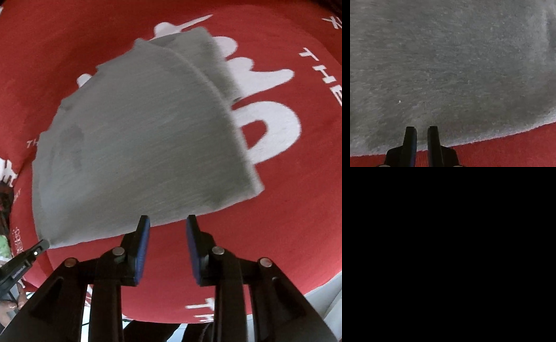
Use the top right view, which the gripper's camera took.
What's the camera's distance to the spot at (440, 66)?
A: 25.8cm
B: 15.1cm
B
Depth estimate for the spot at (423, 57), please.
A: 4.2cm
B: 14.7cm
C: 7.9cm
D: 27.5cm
B
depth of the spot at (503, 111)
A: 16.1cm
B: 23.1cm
A
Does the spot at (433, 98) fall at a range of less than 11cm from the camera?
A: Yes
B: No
B
